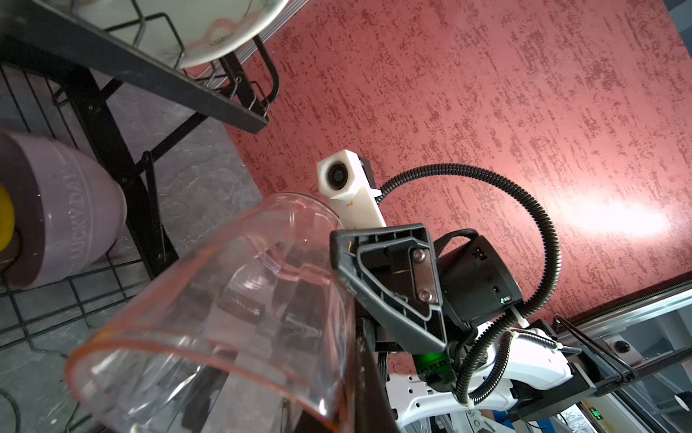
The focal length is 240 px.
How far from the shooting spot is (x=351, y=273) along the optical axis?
95 mm

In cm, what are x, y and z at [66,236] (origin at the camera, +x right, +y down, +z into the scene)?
(-20.0, 1.4, 17.5)

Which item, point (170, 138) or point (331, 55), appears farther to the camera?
point (331, 55)

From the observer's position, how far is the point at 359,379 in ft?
0.242

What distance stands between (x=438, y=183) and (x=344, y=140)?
0.267m

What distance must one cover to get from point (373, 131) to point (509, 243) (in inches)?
16.96

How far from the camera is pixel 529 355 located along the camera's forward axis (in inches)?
11.62

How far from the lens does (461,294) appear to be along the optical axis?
199mm

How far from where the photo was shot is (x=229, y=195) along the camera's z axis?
0.529 meters

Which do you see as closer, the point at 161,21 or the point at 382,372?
the point at 161,21

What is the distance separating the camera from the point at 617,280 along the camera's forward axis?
574 millimetres

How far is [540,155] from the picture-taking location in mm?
567

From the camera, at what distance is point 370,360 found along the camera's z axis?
81 millimetres

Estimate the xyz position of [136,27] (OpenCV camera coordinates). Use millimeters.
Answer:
(-100, -84, 117)

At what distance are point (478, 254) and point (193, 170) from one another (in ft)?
1.628

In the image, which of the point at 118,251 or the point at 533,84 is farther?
the point at 533,84

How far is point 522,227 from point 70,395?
784mm

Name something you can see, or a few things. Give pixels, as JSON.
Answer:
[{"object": "pink glass", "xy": [209, 300]}]
